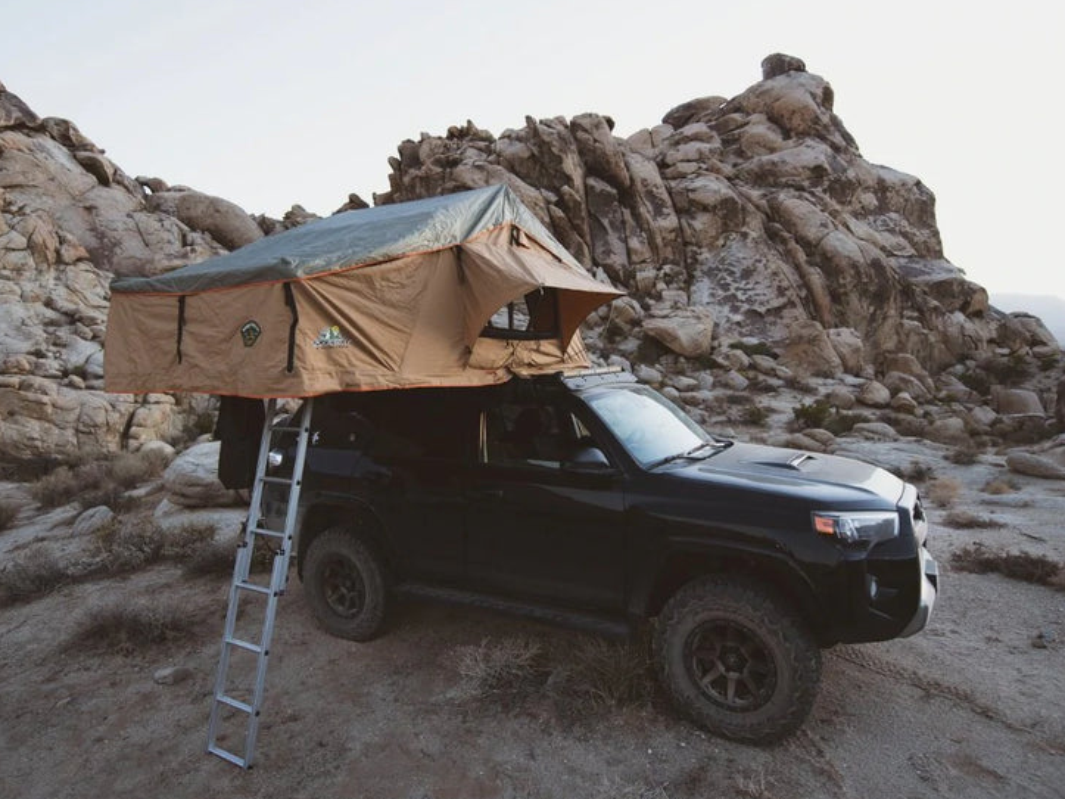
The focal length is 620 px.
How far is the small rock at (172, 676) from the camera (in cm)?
484.0
